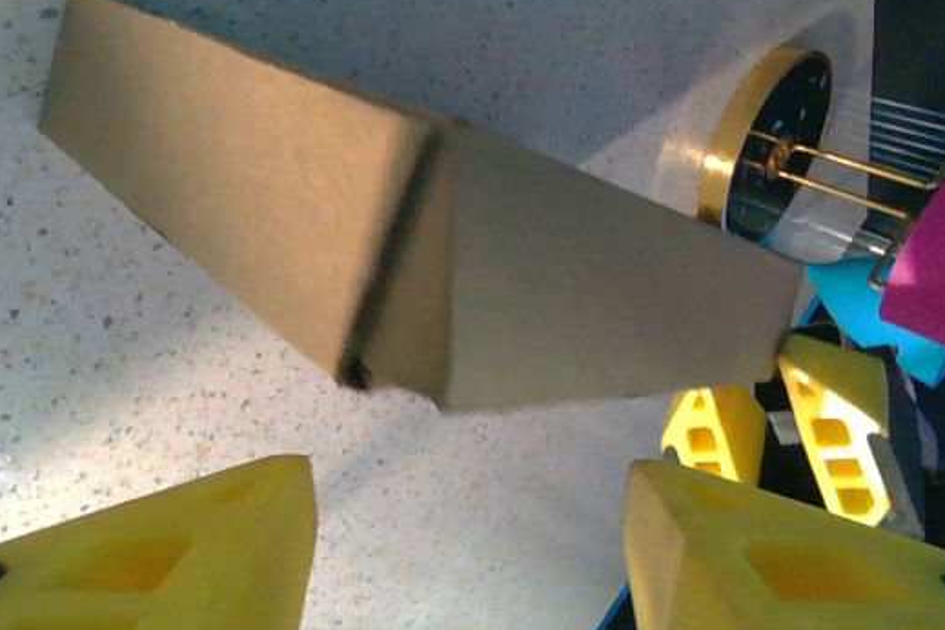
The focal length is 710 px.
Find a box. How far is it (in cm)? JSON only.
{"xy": [423, 255], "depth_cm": 10.0}
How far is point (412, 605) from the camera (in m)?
0.449
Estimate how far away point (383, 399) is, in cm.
34.4
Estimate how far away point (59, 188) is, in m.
0.200
